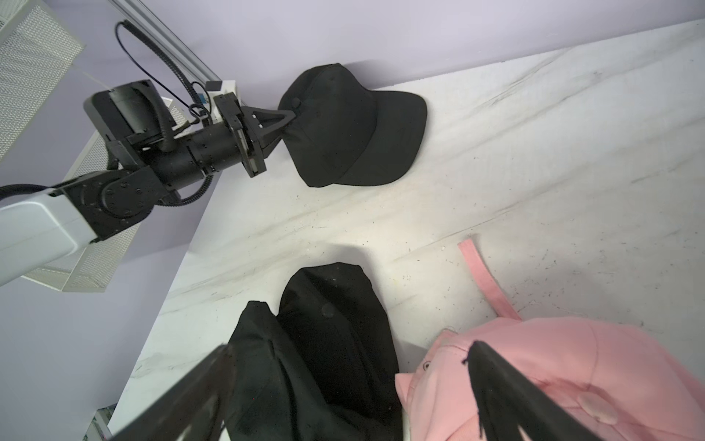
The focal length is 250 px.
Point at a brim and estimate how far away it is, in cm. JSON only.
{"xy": [387, 157], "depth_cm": 39.4}
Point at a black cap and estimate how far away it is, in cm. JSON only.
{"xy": [353, 135], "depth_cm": 39.9}
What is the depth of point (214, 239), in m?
0.556
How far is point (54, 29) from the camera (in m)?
0.341
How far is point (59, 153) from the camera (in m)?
0.447
